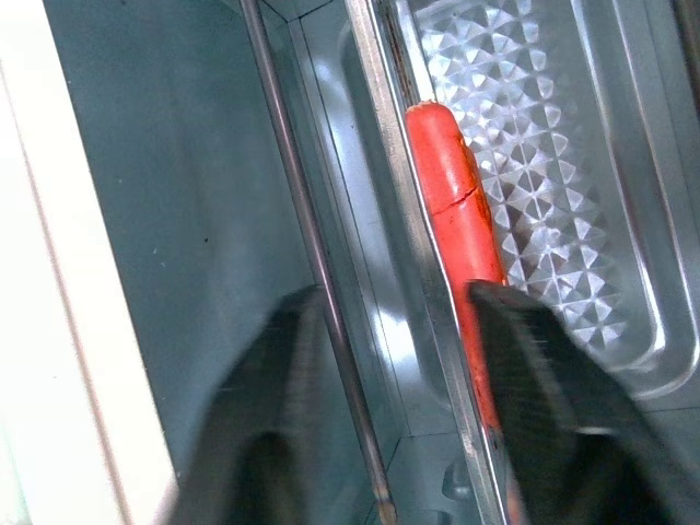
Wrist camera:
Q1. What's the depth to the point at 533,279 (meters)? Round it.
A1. It's 0.26 meters away.

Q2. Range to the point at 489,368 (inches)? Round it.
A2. Roughly 3 inches from the viewpoint.

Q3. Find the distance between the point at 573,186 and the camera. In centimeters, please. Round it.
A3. 25 centimeters, roughly.

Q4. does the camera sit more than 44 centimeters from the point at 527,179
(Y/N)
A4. N

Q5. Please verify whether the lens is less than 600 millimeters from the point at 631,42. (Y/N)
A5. Y

